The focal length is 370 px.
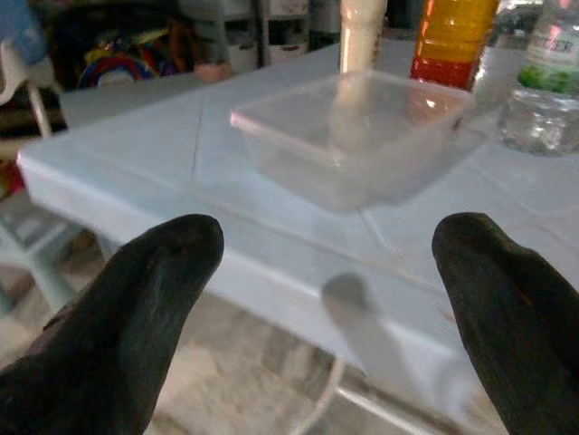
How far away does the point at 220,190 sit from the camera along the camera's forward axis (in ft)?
0.81

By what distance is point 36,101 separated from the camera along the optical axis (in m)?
1.21

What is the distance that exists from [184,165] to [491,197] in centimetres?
21.6

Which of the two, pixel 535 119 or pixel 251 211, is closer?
pixel 251 211

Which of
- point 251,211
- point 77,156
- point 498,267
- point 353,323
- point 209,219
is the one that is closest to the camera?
point 498,267

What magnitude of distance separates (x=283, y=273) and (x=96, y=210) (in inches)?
5.83

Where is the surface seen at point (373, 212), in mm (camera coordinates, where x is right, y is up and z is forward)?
(50, 1, 221)

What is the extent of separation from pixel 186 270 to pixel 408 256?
0.448ft

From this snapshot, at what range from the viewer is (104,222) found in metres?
0.25

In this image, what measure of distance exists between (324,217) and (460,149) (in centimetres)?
15.0

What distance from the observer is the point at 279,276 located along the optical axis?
0.18 m

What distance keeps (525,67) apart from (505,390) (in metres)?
0.30

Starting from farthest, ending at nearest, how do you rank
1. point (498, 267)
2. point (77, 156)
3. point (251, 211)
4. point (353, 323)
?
point (77, 156), point (251, 211), point (353, 323), point (498, 267)

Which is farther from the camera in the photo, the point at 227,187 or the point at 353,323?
the point at 227,187

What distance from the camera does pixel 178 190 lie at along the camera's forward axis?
0.805ft

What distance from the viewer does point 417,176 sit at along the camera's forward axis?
257 millimetres

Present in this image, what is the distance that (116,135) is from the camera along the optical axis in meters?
0.33

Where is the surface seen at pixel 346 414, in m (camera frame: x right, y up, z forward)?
(0.127, -0.442, 0.812)

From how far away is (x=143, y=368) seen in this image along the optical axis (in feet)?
0.22

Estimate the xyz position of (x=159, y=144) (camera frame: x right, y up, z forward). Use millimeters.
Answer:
(-110, 59, 310)

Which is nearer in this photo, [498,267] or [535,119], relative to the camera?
[498,267]

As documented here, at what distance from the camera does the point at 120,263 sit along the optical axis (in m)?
0.07
